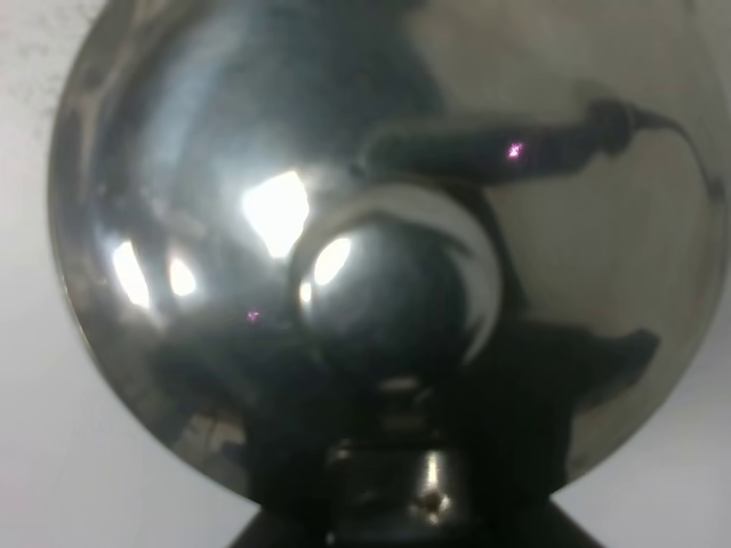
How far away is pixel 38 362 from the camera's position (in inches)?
7.83

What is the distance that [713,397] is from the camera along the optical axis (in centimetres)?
21.0

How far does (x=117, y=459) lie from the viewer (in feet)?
0.683

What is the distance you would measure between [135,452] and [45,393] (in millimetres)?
31

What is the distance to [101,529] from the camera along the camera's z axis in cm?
21.5

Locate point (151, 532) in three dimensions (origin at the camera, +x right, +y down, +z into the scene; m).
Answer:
(-0.066, 0.079, 0.215)

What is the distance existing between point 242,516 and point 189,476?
0.021 meters

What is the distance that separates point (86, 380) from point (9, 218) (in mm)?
50

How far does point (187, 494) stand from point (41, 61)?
0.422 ft

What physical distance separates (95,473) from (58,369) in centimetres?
3.4

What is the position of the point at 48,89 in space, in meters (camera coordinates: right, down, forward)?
(-0.081, -0.047, 0.178)

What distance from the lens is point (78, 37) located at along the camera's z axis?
17.4 centimetres

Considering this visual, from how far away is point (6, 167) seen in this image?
184 mm

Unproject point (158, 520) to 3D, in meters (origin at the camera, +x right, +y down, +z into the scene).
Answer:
(-0.064, 0.075, 0.214)

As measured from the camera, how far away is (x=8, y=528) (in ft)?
0.705

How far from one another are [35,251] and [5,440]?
2.32 inches

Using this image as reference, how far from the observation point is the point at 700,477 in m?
0.219

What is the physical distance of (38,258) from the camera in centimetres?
19.1
